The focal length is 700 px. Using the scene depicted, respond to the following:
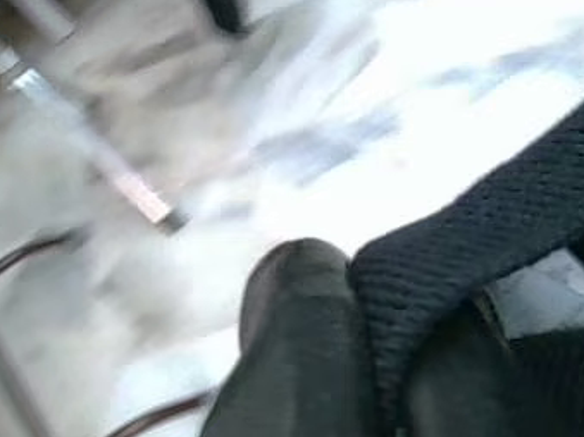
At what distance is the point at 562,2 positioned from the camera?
1036 mm

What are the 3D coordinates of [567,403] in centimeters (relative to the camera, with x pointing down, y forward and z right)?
(2.2, 8.2, 3.3)

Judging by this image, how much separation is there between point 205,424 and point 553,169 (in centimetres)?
4.4

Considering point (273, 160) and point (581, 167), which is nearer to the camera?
point (581, 167)

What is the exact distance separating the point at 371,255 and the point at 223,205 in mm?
1067

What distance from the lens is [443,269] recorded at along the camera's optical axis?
0.068 meters

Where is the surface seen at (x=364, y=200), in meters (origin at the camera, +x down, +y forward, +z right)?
(-0.027, 1.025, 0.107)

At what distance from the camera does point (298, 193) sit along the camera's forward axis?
108.2 centimetres

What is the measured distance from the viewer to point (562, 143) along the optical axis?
0.076m

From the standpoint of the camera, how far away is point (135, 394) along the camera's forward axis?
1018 millimetres

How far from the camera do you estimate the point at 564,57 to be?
0.992m

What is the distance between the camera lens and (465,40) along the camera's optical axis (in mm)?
1081

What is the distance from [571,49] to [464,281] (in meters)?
1.035

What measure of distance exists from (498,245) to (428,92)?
103.6 centimetres

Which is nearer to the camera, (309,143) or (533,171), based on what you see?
(533,171)

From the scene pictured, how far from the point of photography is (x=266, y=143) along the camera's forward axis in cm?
116.3

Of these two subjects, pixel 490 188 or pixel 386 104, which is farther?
pixel 386 104

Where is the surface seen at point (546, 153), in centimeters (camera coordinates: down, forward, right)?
(-0.7, 7.6, 2.8)

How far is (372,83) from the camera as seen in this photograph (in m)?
1.124
